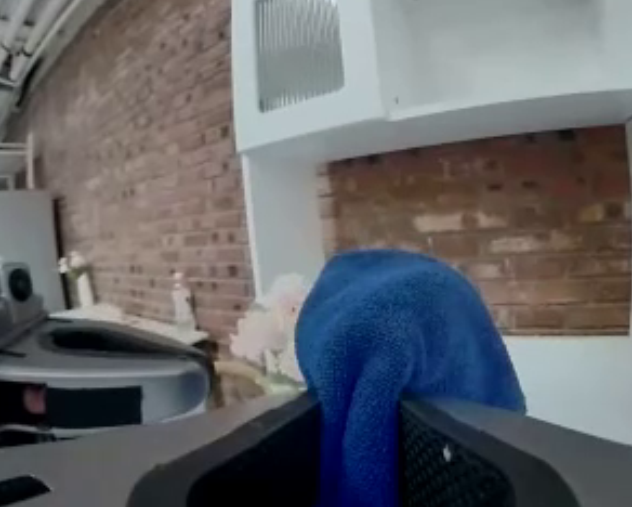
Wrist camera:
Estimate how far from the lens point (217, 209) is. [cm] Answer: 113.0
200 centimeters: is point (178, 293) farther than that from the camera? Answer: no
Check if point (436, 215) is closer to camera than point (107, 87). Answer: yes
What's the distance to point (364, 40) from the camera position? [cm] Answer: 43.4
